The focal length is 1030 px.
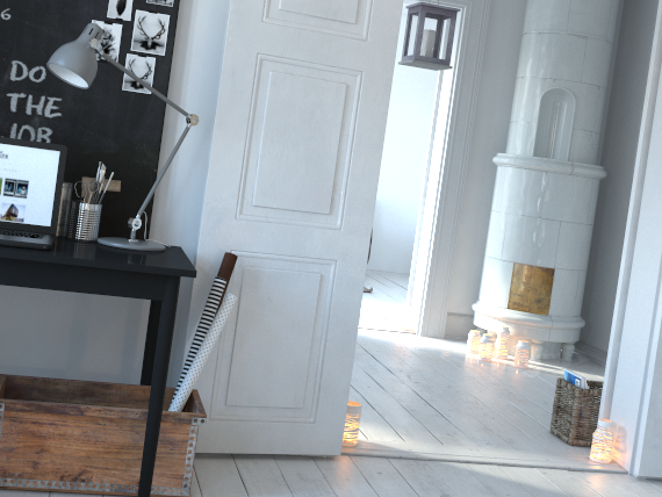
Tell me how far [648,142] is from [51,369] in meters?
2.69

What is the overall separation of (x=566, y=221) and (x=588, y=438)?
7.57 ft

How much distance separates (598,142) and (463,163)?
929mm

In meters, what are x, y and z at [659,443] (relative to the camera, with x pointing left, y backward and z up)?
(-1.36, -4.29, -0.80)

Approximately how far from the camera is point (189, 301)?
12.2ft

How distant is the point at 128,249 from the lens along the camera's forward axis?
343 centimetres

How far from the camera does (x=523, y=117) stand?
691 centimetres

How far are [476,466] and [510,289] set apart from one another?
2.82 meters

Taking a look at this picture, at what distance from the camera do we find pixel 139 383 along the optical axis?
3.88 meters

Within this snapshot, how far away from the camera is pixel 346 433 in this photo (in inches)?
164

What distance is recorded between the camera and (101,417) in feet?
10.7

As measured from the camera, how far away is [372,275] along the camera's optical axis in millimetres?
10769

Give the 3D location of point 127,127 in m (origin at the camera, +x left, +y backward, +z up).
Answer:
(0.74, -3.71, 0.44)

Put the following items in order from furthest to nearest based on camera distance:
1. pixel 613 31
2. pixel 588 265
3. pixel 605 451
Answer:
pixel 588 265 > pixel 613 31 > pixel 605 451

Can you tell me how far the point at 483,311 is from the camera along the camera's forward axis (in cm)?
698

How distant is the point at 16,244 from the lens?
120 inches

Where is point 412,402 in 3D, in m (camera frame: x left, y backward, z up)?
(-0.41, -5.18, -0.76)

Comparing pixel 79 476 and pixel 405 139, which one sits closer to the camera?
pixel 79 476

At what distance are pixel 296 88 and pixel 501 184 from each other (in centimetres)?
348

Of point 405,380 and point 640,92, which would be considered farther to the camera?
point 640,92

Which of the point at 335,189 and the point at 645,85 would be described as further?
the point at 645,85

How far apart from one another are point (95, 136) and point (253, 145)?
565 mm

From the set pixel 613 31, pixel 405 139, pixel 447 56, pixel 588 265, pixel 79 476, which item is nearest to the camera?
pixel 79 476
